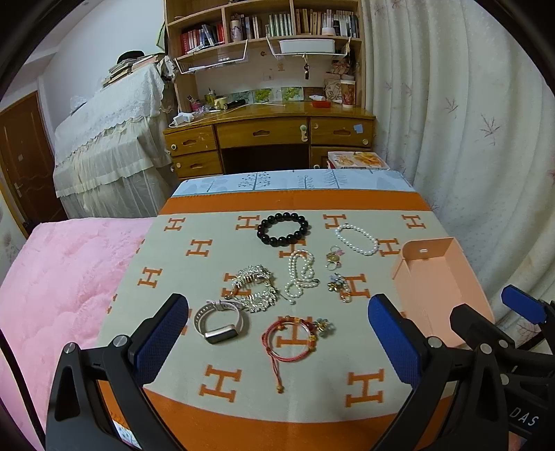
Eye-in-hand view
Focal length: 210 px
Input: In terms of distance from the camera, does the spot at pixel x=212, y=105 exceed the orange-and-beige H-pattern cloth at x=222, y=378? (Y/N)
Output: Y
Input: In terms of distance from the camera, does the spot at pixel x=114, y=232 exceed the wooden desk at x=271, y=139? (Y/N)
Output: N
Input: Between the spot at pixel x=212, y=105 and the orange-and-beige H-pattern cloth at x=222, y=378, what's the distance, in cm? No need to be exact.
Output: approximately 156 centimetres
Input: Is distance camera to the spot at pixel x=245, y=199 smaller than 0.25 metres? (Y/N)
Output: N
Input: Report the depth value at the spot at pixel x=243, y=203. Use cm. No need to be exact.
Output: approximately 48 centimetres
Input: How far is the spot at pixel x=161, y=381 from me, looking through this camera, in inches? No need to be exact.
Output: approximately 8 inches
